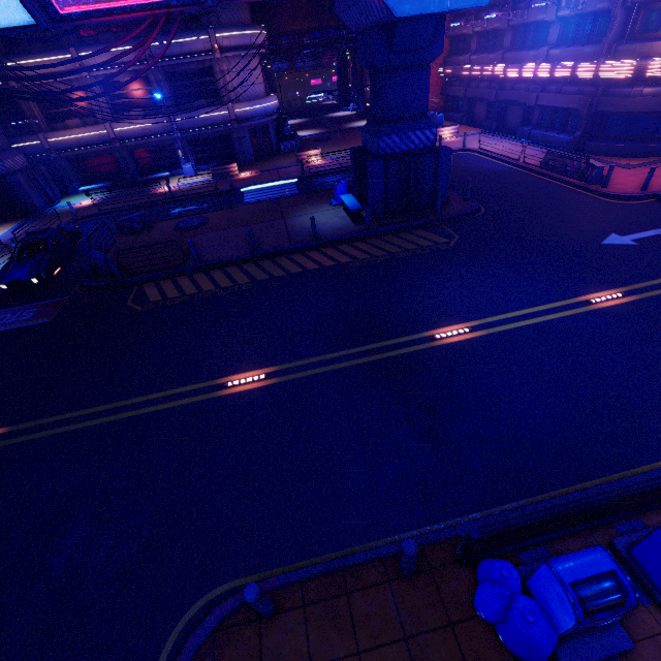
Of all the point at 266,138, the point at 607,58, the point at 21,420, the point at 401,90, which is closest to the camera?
the point at 21,420

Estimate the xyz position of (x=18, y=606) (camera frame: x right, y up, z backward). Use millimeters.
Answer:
(-5491, -4856, -5809)

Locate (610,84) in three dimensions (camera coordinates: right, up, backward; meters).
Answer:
(16.41, 14.42, -19.34)

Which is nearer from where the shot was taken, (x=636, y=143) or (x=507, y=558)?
(x=507, y=558)

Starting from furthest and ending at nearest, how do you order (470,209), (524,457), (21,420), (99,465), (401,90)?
(470,209) → (401,90) → (21,420) → (99,465) → (524,457)

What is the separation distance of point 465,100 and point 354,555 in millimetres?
40123

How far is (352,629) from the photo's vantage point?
4926 mm

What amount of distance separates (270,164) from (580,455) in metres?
30.4

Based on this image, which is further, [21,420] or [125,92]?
[125,92]

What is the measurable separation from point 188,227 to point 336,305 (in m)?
12.1

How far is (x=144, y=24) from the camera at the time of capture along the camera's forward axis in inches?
419

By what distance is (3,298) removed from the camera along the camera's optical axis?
15.3m

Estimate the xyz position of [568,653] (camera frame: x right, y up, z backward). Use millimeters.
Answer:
(3171, -4299, -4402)

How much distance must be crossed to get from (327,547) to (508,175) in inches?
895

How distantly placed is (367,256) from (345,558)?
1133 cm

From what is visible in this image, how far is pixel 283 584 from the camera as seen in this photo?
215 inches

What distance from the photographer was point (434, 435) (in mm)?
7434

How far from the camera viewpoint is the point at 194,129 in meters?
28.0

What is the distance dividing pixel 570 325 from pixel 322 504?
8566mm

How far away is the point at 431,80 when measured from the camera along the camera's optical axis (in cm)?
3484

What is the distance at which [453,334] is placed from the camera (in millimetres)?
9891

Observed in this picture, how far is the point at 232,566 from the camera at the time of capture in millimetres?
5906
